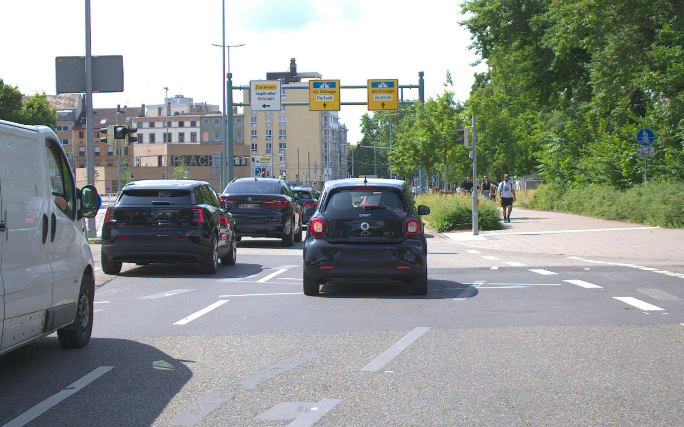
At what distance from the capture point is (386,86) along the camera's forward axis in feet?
233

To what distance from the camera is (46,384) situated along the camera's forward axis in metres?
9.35

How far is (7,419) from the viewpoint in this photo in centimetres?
793

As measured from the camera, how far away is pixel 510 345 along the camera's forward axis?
38.7 ft

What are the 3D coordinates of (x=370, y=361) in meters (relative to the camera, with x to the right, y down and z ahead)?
(0.24, 1.22, 10.60)

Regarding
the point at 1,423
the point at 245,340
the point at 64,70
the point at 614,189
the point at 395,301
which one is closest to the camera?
the point at 1,423

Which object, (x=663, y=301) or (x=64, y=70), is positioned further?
(x=64, y=70)

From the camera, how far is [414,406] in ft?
28.2

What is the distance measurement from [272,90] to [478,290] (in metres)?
54.4

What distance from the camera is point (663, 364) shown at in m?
10.7

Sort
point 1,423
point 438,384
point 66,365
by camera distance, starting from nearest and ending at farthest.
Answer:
point 1,423
point 438,384
point 66,365

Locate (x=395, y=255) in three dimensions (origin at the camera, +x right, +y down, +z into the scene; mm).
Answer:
(665, 517, 15797)

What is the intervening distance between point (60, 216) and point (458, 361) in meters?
3.50

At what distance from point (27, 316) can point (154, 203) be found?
421 inches

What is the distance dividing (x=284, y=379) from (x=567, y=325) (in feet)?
15.3

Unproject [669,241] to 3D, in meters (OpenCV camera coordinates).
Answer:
(7.80, 0.67, 30.41)

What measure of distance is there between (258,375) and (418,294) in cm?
722

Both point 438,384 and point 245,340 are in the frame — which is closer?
point 438,384

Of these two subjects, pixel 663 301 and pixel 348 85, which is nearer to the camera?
pixel 663 301

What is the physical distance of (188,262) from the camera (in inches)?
787

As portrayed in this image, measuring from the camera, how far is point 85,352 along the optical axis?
1103 cm

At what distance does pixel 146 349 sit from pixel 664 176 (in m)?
34.6

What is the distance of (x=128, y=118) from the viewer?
1464 inches
